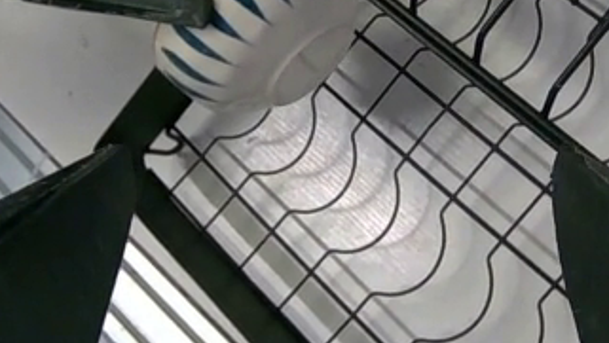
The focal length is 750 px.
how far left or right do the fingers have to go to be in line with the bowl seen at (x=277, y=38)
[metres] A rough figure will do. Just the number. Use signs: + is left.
0.03
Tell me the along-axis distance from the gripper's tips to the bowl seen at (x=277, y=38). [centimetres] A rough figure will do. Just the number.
14
